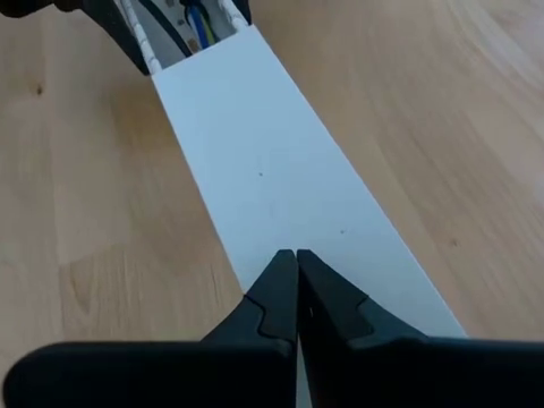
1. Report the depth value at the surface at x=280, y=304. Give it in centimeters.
about 7.1cm
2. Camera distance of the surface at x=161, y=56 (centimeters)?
about 14.5cm
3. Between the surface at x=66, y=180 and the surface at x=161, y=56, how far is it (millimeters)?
about 90mm
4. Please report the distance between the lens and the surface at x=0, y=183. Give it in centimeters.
about 19.9cm
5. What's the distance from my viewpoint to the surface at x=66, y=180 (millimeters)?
about 187mm
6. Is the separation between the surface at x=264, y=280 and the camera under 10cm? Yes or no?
yes
